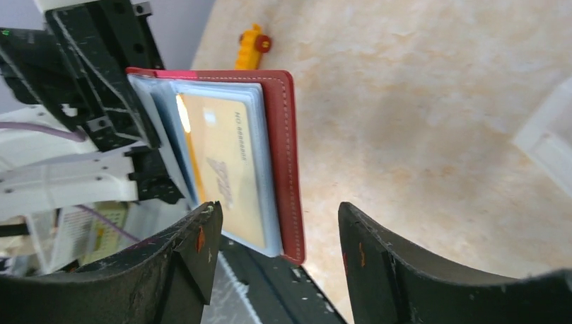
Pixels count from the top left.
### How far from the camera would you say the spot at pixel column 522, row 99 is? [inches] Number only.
10.2

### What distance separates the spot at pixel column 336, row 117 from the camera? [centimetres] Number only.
39.5

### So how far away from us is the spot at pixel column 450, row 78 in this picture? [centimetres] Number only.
30.2

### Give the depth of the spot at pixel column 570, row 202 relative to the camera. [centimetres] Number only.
23.1

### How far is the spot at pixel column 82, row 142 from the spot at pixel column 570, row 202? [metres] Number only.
0.475

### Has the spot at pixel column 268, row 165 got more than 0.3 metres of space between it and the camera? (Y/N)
N

